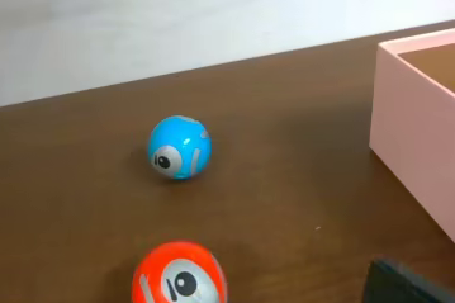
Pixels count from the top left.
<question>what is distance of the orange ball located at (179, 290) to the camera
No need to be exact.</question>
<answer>roughly 23 cm</answer>
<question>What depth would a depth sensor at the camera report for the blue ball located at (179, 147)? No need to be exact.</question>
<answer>roughly 37 cm</answer>
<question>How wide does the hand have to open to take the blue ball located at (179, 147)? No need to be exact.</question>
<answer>roughly 6 cm</answer>
